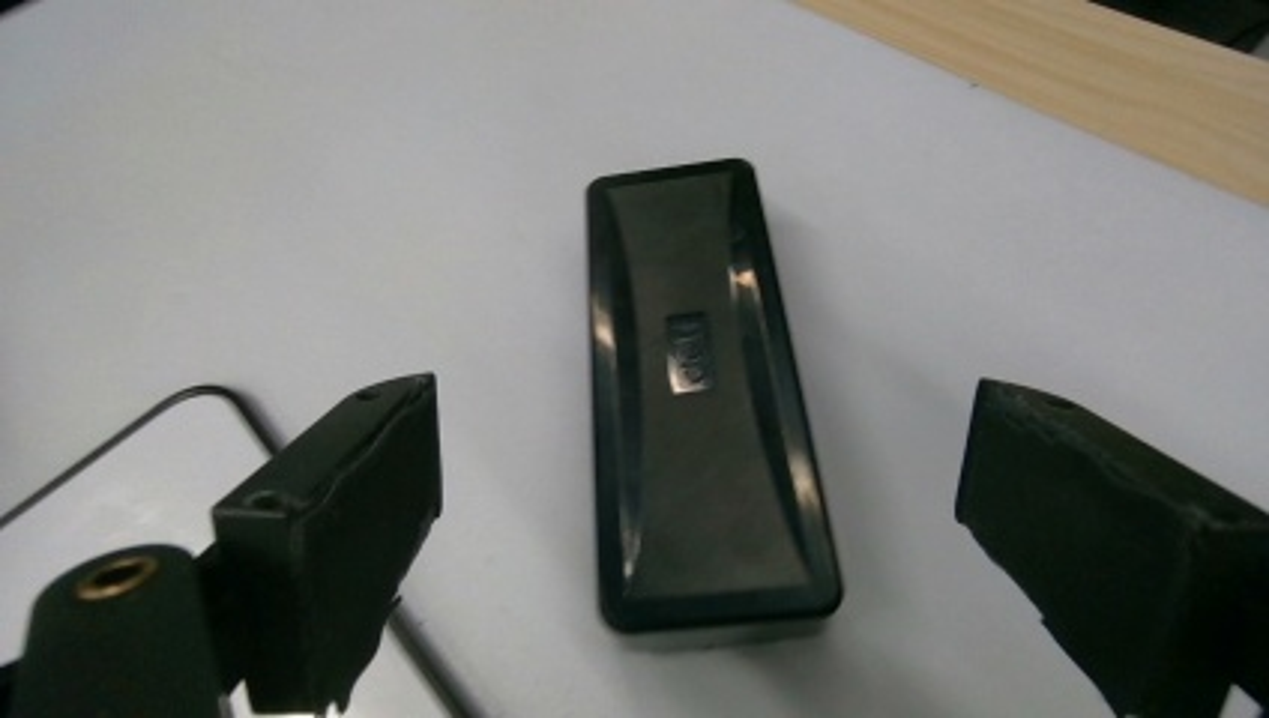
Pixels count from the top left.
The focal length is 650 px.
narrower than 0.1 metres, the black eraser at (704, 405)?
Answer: Yes
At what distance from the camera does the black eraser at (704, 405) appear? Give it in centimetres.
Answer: 14.7 centimetres
